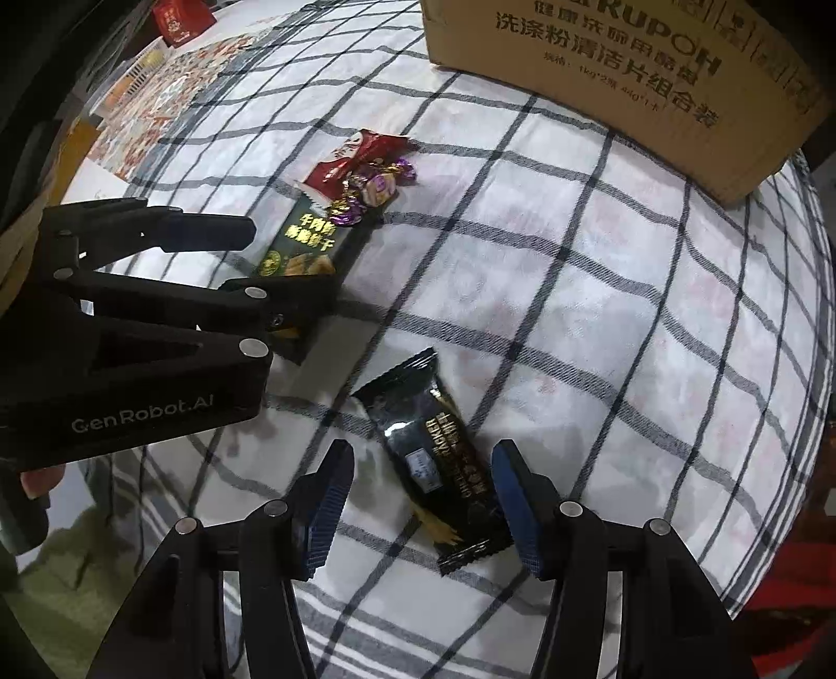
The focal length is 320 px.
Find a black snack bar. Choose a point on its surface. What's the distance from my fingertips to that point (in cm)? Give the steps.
Where the fingertips would meet: pixel (426, 448), depth ≈ 12.9 cm
Black snack bar: pixel (434, 459), depth ≈ 12.9 cm
Forward = object depth − fingertip depth = 12.9 − 12.9 = 0.0 cm
Right of the fingertips ≈ 0.4 cm
Down from the fingertips ≈ 0.5 cm
Distance = √(forward² + right² + down²) = √(0.0² + 0.4² + 0.5²) = 0.6 cm
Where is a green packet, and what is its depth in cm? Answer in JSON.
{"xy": [309, 246], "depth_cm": 14.4}
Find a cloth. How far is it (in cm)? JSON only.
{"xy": [628, 313], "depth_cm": 13.2}
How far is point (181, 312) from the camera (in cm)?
6.8
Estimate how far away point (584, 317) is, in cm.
13.6
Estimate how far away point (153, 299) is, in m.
0.061
